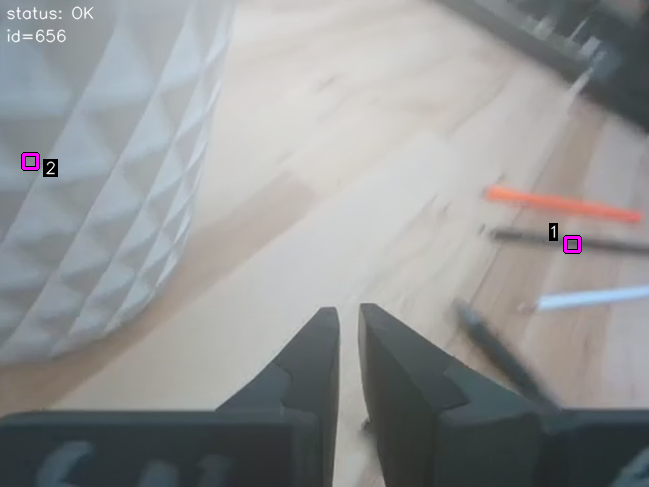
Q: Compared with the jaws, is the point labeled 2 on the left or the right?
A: left
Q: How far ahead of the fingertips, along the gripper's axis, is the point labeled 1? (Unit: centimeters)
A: about 19.6 cm
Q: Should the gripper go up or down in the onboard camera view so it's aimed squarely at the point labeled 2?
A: up
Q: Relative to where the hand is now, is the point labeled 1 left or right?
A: right
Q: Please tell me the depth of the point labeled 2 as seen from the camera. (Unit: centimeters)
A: about 8.7 cm
